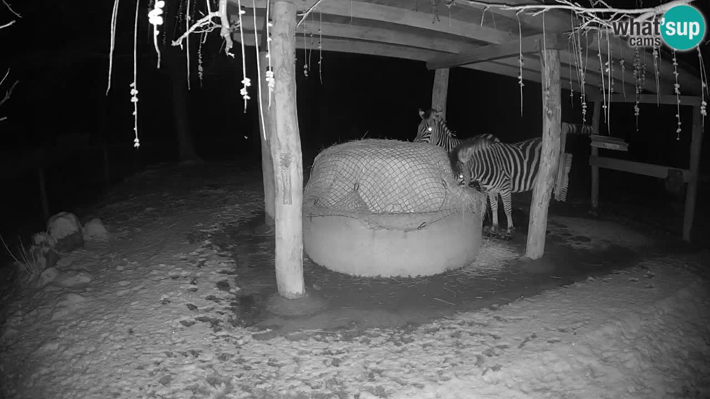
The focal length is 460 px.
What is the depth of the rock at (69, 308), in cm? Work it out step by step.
Endpoints: (52, 311), (87, 300)
Real size ≈ 36.1 cm
Size in the image = sqrt((87 - 52)^2 + (311 - 300)^2) = 37 px
Distance from the camera = focal length * real size / size in the image = 460 * 36.1 / 37 = 448.8 cm
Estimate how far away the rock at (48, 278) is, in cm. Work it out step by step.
Endpoints: (35, 285), (58, 271)
Real size ≈ 30.5 cm
Size in the image = sqrt((58 - 35)^2 + (285 - 271)^2) = 27 px
Distance from the camera = focal length * real size / size in the image = 460 * 30.5 / 27 = 519.6 cm
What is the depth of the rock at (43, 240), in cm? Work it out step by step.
Endpoints: (31, 239), (55, 241)
Real size ≈ 29.9 cm
Size in the image = sqrt((55 - 31)^2 + (241 - 239)^2) = 24 px
Distance from the camera = focal length * real size / size in the image = 460 * 29.9 / 24 = 573.1 cm
